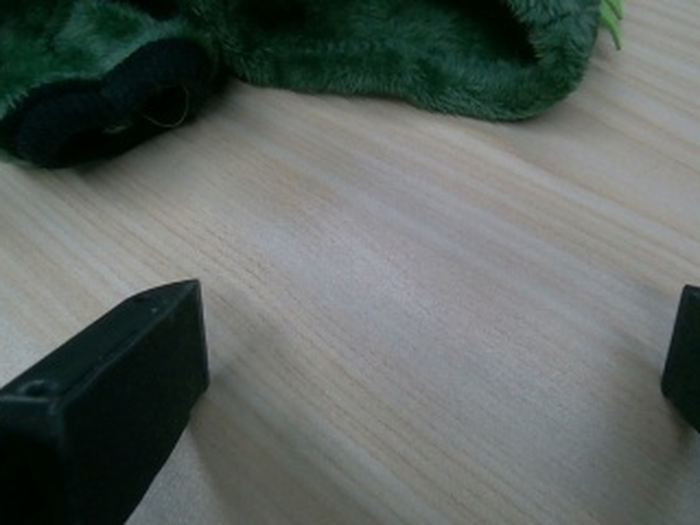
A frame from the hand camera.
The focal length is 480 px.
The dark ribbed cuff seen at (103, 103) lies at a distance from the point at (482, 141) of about 3.6 inches.
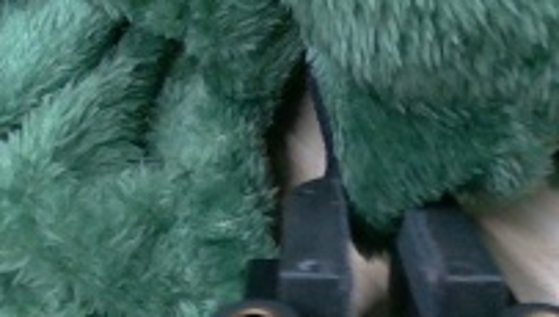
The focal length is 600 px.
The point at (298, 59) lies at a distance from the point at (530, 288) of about 2.5 inches.
